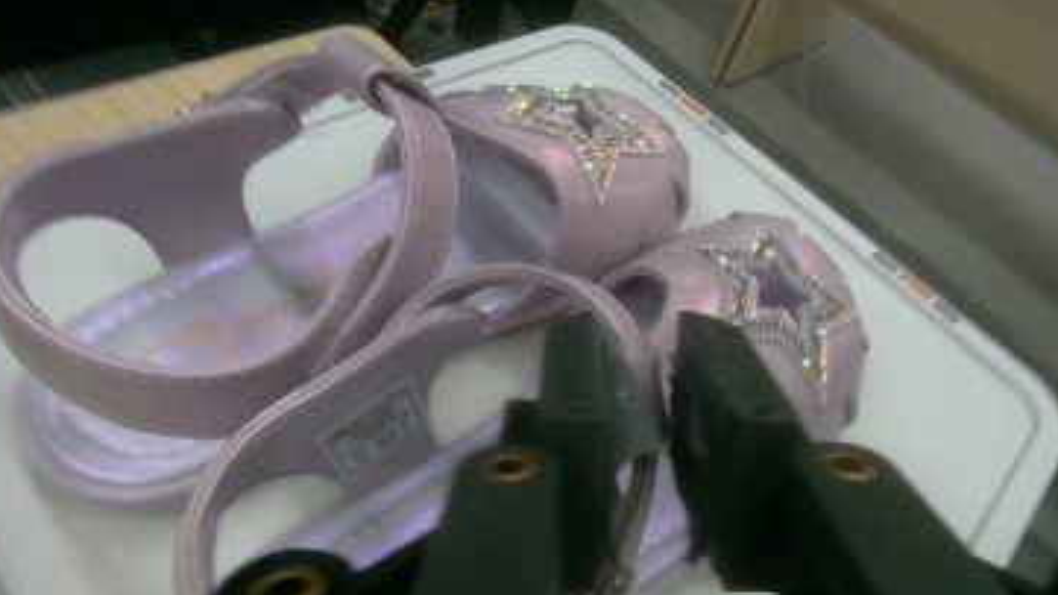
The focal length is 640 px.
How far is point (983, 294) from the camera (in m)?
1.528
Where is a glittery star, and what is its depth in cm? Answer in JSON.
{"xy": [570, 112], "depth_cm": 16.7}
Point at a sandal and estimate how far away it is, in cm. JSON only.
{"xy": [555, 150], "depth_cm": 15.6}
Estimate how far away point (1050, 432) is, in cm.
20.1
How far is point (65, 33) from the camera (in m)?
1.069
